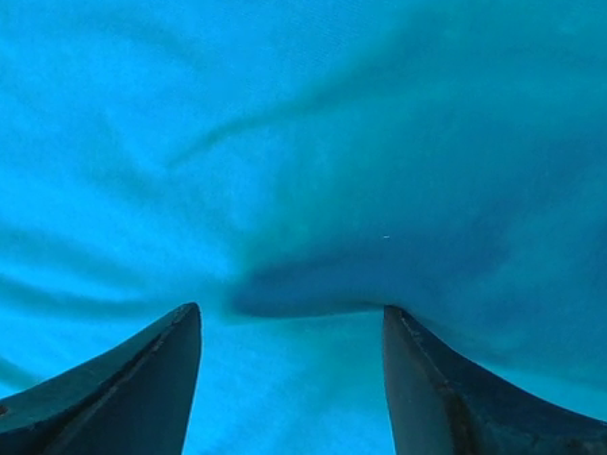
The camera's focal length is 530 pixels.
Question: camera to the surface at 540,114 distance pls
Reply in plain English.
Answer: The camera's distance to the surface at 540,114 comes out to 4 inches.

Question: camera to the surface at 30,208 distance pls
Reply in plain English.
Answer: The camera's distance to the surface at 30,208 comes out to 7 inches.

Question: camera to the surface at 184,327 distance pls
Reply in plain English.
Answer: The camera's distance to the surface at 184,327 comes out to 5 inches.

